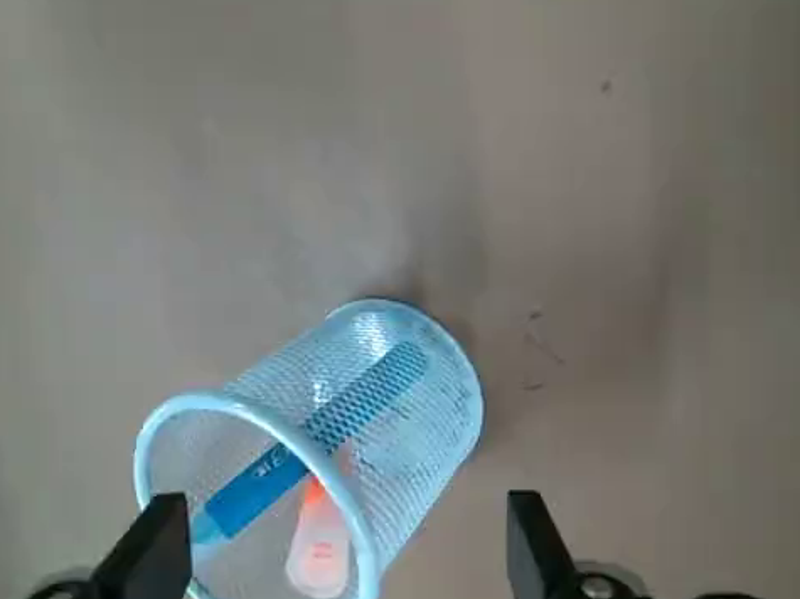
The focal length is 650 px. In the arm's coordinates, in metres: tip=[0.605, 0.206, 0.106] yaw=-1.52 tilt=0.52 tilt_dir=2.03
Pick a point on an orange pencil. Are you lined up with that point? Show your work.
Orange pencil: at (319, 529)
Going straight down, the gripper lands at: (498, 341)
Offset right in the picture ≈ -0.046 m
Offset up in the picture ≈ -0.061 m
Picture right, in the arm's axes = (cos(yaw), sin(yaw)) = (cos(-1.52), sin(-1.52)) = (0.051, -0.999)
Picture up, in the arm's axes = (-sin(yaw), cos(yaw)) = (0.999, 0.051)
Move = offset right × picture right + offset up × picture up = -0.046 × (0.051, -0.999) + (-0.061) × (0.999, 0.051) = (-0.063, 0.043) m
Target = tip + move = (0.605, 0.206) + (-0.063, 0.043) = (0.542, 0.249) m
Length of the move = √((-0.063)² + 0.043²) = 0.076 m
Lined up (within 0.02 m)? 0.076 ≥ 0.02, so no
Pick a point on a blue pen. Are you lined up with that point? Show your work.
Blue pen: at (325, 434)
Going straight down, the gripper lands at: (498, 341)
Offset right in the picture ≈ -0.023 m
Offset up in the picture ≈ -0.001 m
Picture right, in the arm's axes = (cos(yaw), sin(yaw)) = (cos(-1.52), sin(-1.52)) = (0.051, -0.999)
Picture up, in the arm's axes = (-sin(yaw), cos(yaw)) = (0.999, 0.051)
Move = offset right × picture right + offset up × picture up = -0.023 × (0.051, -0.999) + (-0.001) × (0.999, 0.051) = (-0.002, 0.023) m
Target = tip + move = (0.605, 0.206) + (-0.002, 0.023) = (0.603, 0.229) m
Length of the move = √((-0.002)² + 0.023²) = 0.023 m
Lined up (within 0.02 m)? 0.023 ≥ 0.02, so no
